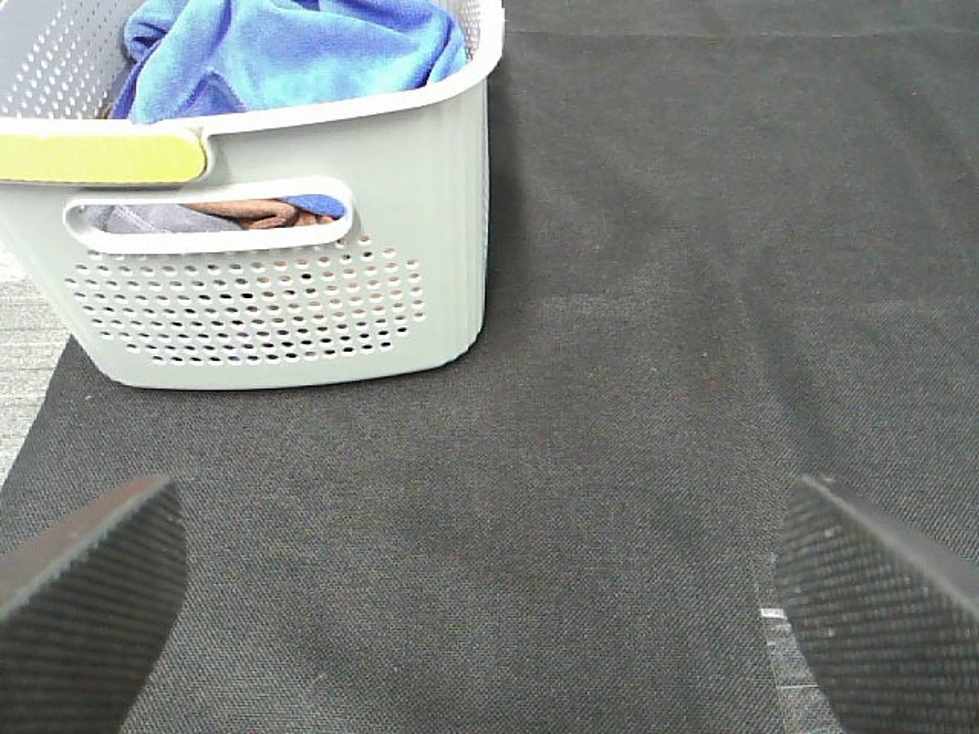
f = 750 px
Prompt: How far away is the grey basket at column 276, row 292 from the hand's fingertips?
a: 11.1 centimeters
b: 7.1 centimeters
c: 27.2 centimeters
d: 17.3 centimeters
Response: c

